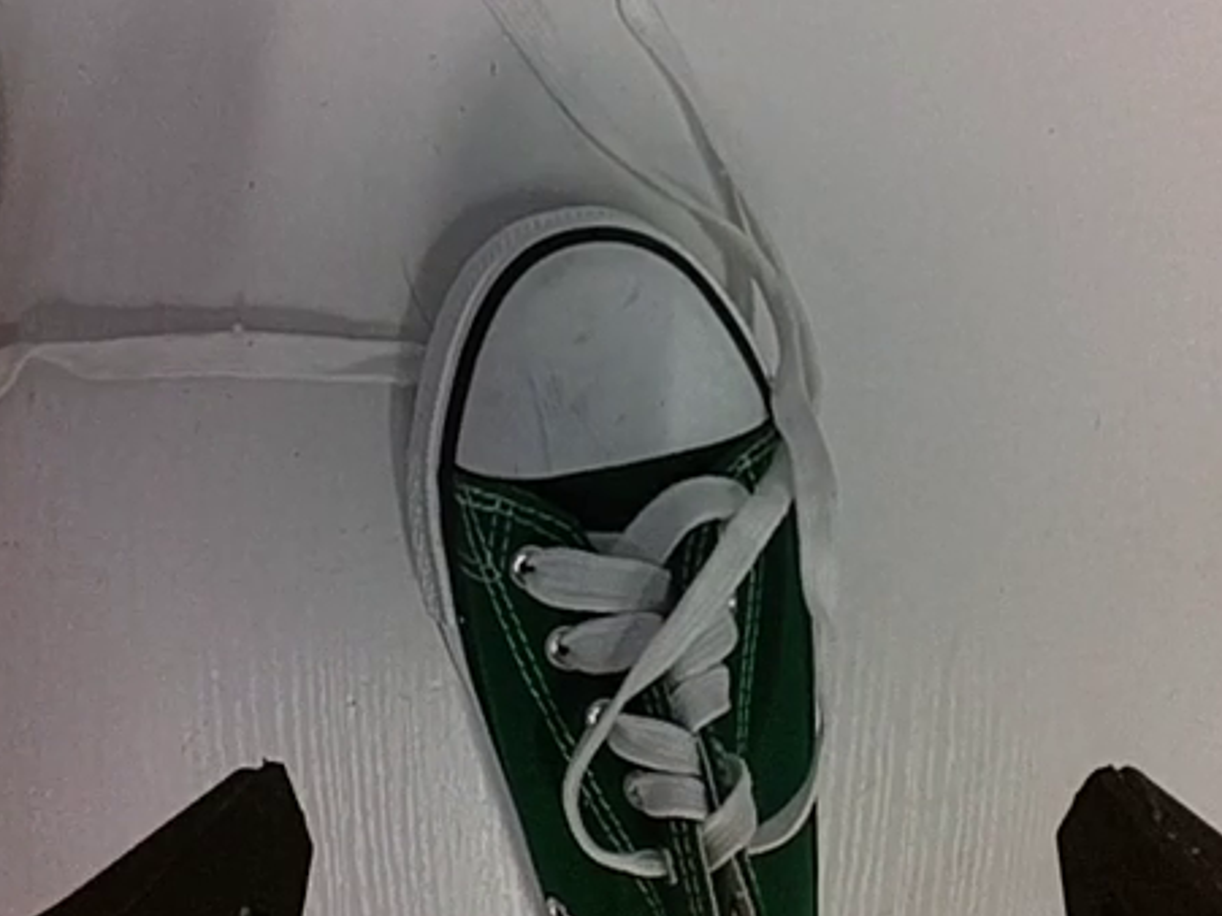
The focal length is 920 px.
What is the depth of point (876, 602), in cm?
25.2
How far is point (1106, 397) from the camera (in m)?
0.284
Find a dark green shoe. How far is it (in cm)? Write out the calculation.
Location: (600, 459)
Endpoints: (450, 647), (802, 603)
Apparent size = sqrt((802 - 450)^2 + (647 - 603)^2) = 355 px
Actual size ≈ 7.7 cm
Distance from the camera = focal length * actual size / apparent size = 920 * 7.7 / 355 = 20.0 cm
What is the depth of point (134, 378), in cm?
19.8
